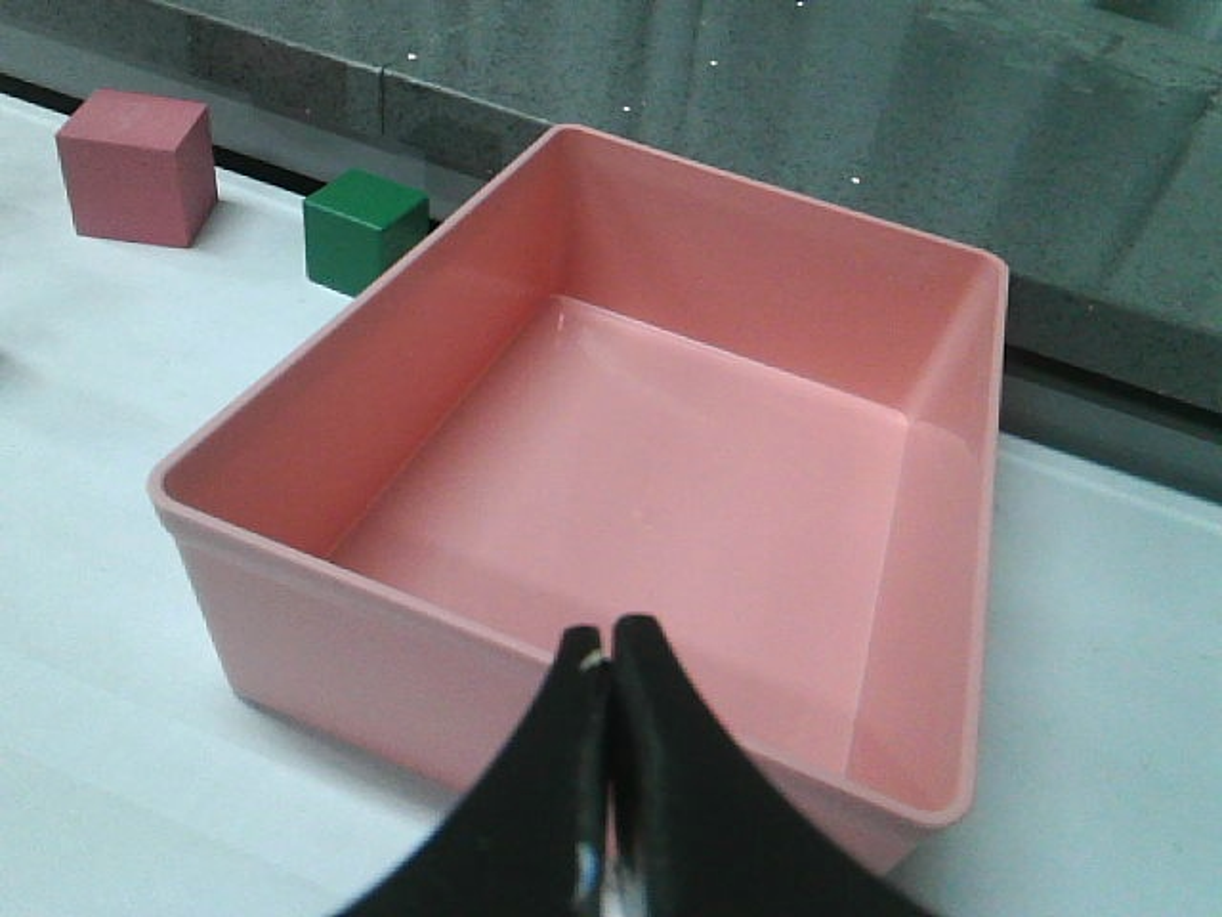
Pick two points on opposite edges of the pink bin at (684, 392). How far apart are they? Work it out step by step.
True span ~ 24.5 cm
Edges: (237, 401), (986, 550)
Span in the image = sqrt((986 - 237)**2 + (550 - 401)**2) = 764 px
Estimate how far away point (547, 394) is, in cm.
47.7
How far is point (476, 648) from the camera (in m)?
0.249
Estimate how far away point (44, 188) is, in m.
0.547
